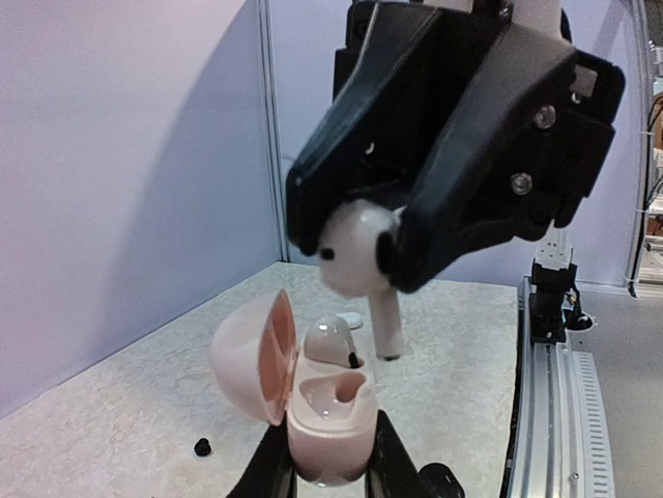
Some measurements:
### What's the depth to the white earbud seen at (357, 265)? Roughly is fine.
5 cm.

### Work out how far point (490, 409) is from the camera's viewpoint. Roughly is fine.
42 cm.

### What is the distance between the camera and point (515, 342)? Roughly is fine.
56 cm.

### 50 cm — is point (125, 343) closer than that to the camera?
No.

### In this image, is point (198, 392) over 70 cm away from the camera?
No.

